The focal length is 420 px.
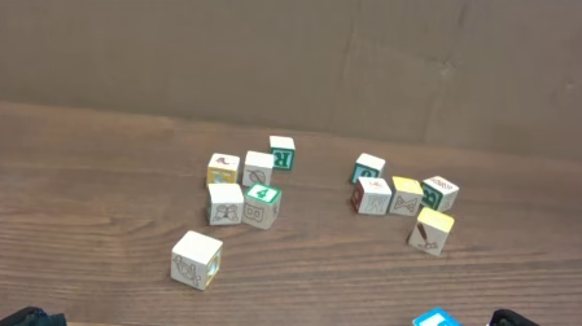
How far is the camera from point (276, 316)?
1.018 ft

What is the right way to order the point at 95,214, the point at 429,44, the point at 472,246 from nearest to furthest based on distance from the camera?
1. the point at 95,214
2. the point at 472,246
3. the point at 429,44

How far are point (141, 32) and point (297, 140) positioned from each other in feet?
0.848

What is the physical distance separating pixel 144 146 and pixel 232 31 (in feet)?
0.648

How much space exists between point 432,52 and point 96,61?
46.9 cm

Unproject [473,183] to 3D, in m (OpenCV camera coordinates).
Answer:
(0.240, 0.027, 0.576)

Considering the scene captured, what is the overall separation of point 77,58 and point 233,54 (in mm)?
218

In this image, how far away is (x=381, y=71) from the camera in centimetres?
61.7

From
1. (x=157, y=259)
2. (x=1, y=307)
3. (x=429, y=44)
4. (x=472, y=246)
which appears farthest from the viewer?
(x=429, y=44)

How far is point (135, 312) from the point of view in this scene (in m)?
0.288

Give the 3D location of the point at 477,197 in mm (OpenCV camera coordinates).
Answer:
(230, 43, 539)

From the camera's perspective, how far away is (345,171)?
0.541m

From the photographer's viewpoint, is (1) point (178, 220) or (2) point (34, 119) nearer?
(1) point (178, 220)

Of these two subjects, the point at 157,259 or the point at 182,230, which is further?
the point at 182,230

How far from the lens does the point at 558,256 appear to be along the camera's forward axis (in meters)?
0.450

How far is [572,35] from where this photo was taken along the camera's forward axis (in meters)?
0.621

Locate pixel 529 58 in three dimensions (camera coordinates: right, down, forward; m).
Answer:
(0.336, -0.147, 0.630)

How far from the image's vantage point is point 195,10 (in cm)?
55.8

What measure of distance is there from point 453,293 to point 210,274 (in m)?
0.210

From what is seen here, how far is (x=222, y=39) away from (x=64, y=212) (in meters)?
0.318

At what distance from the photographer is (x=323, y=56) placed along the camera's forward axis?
600 millimetres

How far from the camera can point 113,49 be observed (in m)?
0.570

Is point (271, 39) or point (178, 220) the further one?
point (271, 39)
